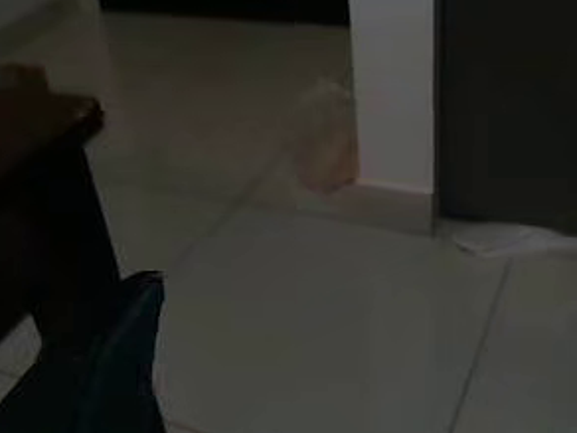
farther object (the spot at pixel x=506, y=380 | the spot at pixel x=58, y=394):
spot at pixel x=506, y=380
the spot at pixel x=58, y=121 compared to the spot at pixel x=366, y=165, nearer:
spot at pixel x=58, y=121
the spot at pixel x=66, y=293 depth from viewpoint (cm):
44.7
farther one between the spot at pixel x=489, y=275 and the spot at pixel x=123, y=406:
spot at pixel x=489, y=275
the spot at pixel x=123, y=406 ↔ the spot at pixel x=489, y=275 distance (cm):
124.2
